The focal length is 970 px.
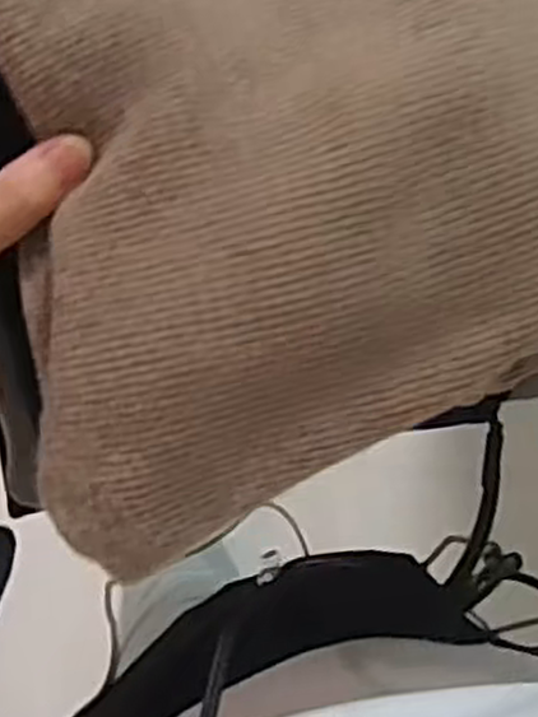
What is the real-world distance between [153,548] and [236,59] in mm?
157

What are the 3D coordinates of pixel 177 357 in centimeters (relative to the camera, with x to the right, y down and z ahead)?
(-2.7, 0.0, 29.0)

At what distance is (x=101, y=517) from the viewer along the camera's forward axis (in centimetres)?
29.9

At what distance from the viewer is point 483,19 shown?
29.7cm

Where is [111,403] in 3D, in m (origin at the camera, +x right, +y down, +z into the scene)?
(-0.048, 0.014, 0.293)

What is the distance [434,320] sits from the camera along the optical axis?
0.302 m

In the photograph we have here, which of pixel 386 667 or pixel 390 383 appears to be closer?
pixel 390 383

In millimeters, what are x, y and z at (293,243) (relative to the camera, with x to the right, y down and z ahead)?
(7, -34, 287)

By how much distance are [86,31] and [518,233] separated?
149 mm

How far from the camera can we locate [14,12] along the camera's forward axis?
299 mm

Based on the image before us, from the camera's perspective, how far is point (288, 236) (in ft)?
0.940

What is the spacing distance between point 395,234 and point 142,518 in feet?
0.387

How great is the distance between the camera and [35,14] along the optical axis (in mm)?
300

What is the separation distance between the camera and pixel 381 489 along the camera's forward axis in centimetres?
108.5

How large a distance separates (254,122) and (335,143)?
2.8cm

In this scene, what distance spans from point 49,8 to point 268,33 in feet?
0.228

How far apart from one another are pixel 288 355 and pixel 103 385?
5.7 cm

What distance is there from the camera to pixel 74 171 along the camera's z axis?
0.313 meters

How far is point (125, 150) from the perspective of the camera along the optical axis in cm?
30.1

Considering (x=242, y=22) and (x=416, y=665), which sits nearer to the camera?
(x=242, y=22)

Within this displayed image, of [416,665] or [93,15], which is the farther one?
[416,665]
